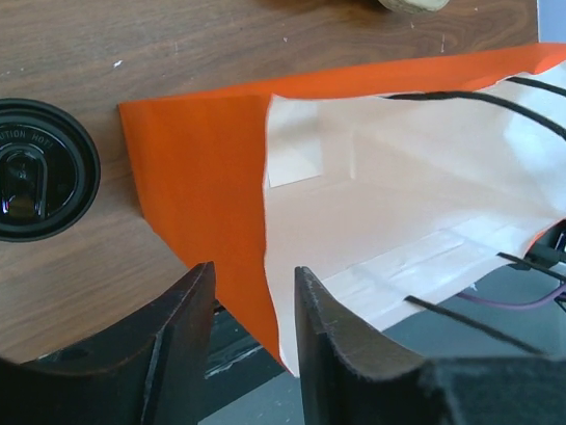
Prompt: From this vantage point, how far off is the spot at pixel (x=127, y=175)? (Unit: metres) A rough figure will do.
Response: around 0.37m

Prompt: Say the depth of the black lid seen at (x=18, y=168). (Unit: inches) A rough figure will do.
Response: around 9in

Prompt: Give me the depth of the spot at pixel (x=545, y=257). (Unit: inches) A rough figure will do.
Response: around 19in

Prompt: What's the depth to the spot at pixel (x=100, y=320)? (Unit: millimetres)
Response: around 379mm

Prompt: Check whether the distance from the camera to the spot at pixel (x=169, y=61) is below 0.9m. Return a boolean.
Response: true

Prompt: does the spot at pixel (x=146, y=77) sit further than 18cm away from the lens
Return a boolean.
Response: true

